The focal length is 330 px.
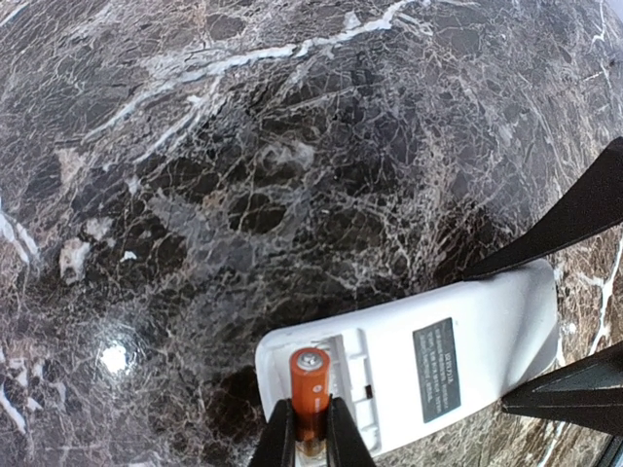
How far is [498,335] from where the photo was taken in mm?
112

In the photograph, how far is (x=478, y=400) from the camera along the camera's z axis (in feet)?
0.350

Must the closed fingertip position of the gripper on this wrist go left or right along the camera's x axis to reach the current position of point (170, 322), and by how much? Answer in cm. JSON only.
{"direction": "left", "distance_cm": 4.8}

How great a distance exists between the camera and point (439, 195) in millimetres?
132

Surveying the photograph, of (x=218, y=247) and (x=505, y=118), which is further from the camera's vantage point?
(x=505, y=118)

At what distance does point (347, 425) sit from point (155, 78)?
0.136 m

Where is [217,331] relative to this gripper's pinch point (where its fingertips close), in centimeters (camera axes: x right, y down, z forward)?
(-3.2, -2.1, 1.6)

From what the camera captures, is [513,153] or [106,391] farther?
[513,153]

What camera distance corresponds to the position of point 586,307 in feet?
0.488

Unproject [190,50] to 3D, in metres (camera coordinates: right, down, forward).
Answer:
(-0.047, -0.076, 0.118)

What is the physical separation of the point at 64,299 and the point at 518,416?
0.213 meters

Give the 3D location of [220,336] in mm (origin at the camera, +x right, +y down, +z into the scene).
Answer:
(-28, 35, 109)

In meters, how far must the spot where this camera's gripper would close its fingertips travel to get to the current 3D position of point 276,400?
0.012

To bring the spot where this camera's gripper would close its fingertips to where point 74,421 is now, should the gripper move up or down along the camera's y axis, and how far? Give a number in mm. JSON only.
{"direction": "down", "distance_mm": 17}

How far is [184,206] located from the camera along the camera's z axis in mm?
111

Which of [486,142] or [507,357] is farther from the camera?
[486,142]

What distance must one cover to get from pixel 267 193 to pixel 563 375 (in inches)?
5.64

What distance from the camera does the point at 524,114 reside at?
0.152 meters

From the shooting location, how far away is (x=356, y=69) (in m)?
0.132

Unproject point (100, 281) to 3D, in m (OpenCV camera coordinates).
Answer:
(-0.071, 0.017, 0.102)

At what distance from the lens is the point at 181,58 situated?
117 millimetres

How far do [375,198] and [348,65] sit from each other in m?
0.060

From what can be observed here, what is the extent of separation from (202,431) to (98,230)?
0.268 feet

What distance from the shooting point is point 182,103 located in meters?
0.115

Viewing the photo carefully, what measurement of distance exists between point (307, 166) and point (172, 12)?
3.75 inches
